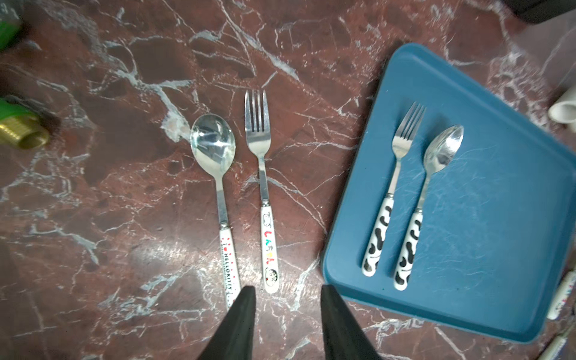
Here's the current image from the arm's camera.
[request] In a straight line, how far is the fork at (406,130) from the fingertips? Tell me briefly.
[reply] I estimate 210 mm.
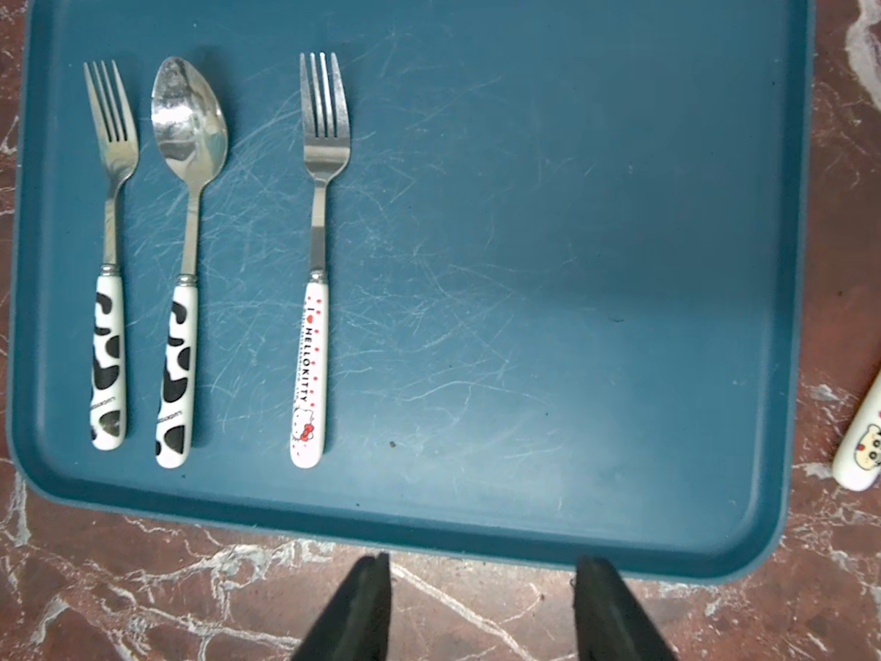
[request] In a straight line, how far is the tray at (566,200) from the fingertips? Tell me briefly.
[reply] I estimate 168 mm.
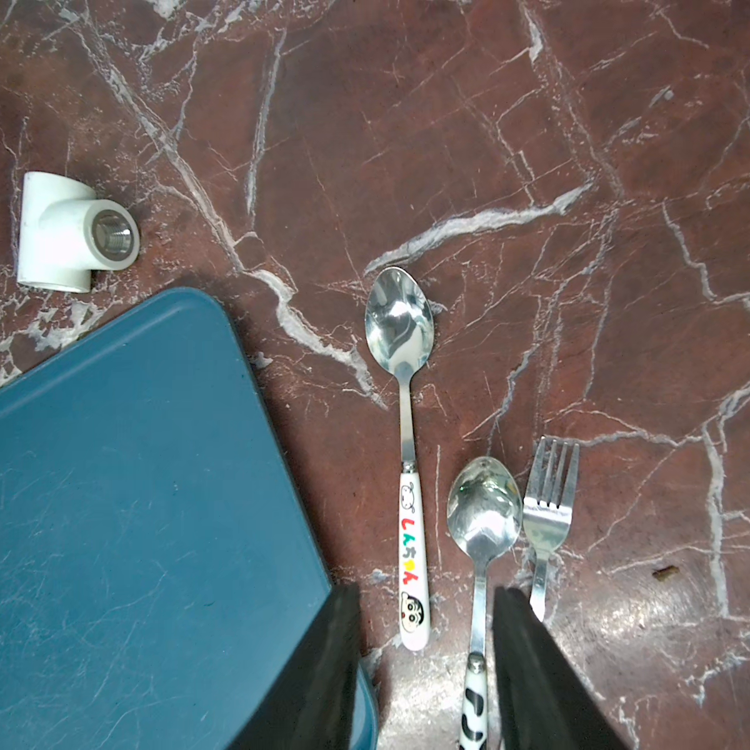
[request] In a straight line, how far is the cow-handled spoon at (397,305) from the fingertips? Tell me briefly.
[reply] I estimate 147 mm.
